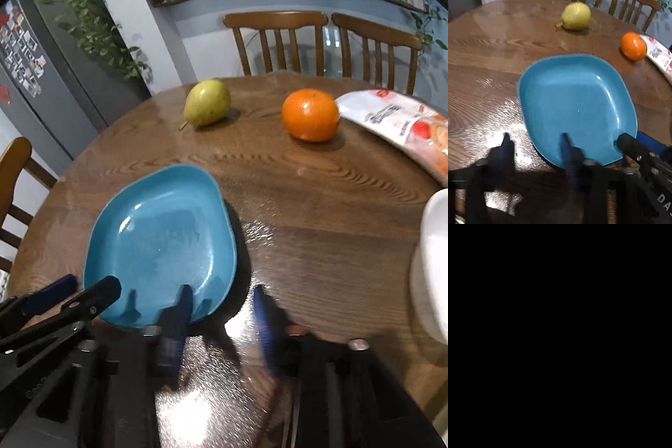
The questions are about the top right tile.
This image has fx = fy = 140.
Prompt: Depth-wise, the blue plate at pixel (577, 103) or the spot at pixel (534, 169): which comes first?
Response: the spot at pixel (534, 169)

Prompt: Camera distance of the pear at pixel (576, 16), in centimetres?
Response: 20 cm

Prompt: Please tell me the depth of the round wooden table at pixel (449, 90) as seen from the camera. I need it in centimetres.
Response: 13 cm

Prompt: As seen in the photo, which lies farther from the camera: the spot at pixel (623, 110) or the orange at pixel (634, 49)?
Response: the orange at pixel (634, 49)

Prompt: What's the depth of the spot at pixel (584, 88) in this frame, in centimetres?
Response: 17 cm

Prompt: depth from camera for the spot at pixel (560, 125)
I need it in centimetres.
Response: 15 cm

